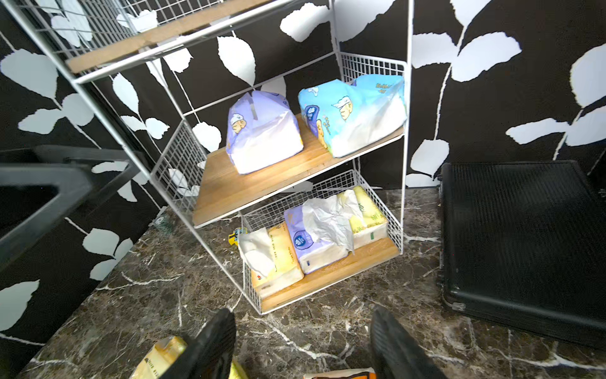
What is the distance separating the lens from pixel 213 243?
60.2 cm

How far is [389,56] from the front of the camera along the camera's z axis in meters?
0.402

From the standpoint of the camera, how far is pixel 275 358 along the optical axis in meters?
0.359

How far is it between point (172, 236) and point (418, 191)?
73.0 centimetres

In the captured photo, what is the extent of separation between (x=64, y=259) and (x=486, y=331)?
95.1 cm

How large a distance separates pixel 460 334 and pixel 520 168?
319 millimetres

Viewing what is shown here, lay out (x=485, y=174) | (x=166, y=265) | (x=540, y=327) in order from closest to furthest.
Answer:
(x=540, y=327) → (x=485, y=174) → (x=166, y=265)

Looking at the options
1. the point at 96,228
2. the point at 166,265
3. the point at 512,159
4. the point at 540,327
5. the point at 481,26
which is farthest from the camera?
the point at 96,228

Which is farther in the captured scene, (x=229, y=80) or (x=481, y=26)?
(x=229, y=80)

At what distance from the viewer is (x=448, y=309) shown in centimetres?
33.9

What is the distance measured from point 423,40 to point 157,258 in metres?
0.806

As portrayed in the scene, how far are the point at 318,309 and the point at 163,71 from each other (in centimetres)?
64.2

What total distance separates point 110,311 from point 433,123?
2.848ft

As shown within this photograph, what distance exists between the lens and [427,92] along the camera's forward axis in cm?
42.2

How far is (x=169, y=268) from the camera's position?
1.894 feet

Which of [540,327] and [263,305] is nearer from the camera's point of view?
[540,327]

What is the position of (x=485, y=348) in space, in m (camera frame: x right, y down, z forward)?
(0.260, 0.200, 0.295)

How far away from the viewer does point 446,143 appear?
47.3 centimetres

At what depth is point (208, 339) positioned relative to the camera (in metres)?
0.070

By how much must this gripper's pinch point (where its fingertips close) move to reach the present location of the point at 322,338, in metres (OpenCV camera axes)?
(0.037, 0.178, 0.267)

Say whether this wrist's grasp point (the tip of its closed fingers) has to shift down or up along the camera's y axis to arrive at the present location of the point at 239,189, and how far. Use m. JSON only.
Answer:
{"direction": "up", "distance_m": 0.057}

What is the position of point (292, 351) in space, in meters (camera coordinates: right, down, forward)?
(-0.013, 0.248, 0.361)

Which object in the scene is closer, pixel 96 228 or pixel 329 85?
pixel 329 85

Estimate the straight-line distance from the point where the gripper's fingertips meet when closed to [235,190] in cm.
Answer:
21.9

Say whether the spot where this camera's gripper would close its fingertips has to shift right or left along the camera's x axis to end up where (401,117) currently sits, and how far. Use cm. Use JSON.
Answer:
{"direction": "right", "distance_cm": 12.4}

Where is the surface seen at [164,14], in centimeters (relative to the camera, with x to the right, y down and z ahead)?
(-29.0, -36.1, 45.3)

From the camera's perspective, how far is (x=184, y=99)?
579mm
